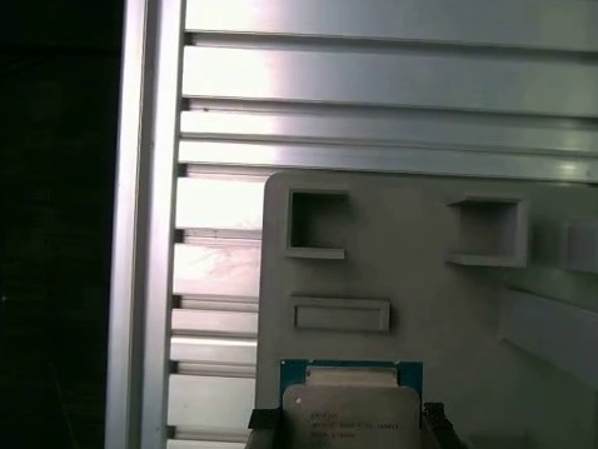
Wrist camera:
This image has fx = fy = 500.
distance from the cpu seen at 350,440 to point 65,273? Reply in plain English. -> From the cpu seen at 350,440 to point 65,273 it is 116.5 centimetres.
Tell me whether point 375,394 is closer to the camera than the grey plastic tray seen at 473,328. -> Yes.
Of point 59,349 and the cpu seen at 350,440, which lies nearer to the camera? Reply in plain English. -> The nearer to the camera, of point 59,349 and the cpu seen at 350,440, is the cpu seen at 350,440.
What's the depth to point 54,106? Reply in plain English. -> Seen from the camera, point 54,106 lies at a depth of 117.3 centimetres.
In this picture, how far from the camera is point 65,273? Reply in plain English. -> From the viewpoint of this photo, point 65,273 is 117.1 centimetres away.
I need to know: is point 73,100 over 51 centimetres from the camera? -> Yes.
